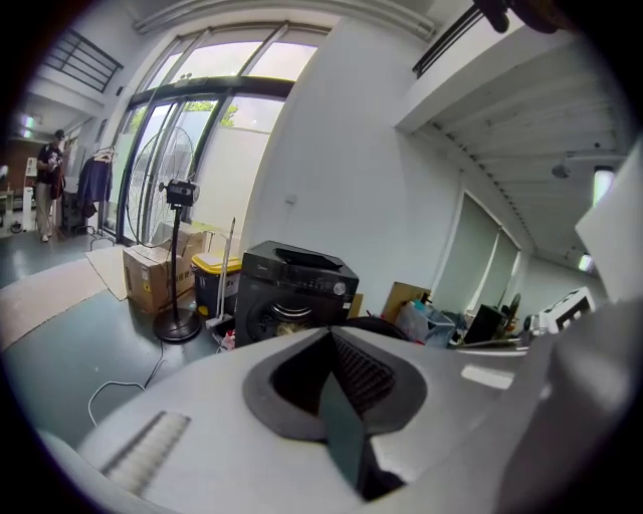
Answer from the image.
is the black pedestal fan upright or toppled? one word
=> upright
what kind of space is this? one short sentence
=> It's a high-ceilinged indoor workspace with white walls, tall windows and a grey floor.
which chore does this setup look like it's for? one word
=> laundry
Tell me the distance from the viewpoint to the machine at (291, 292).
=> Roughly 70 centimeters.
